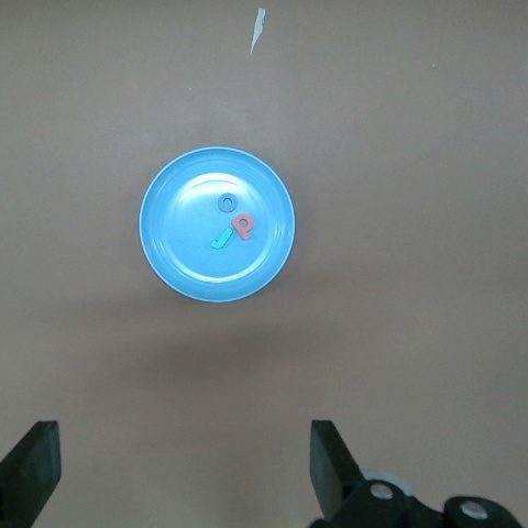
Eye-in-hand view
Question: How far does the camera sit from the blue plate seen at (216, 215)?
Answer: The estimated depth of the blue plate seen at (216, 215) from the camera is 55.7 centimeters.

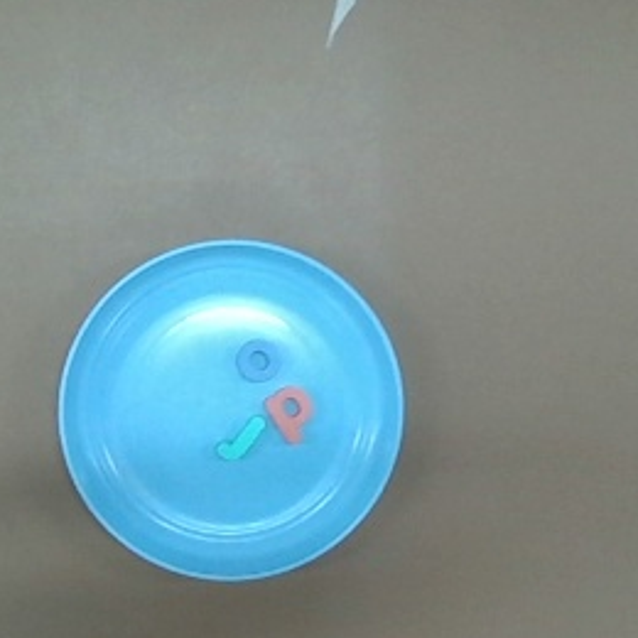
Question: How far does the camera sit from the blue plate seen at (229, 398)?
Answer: The estimated depth of the blue plate seen at (229, 398) from the camera is 56.2 centimeters.

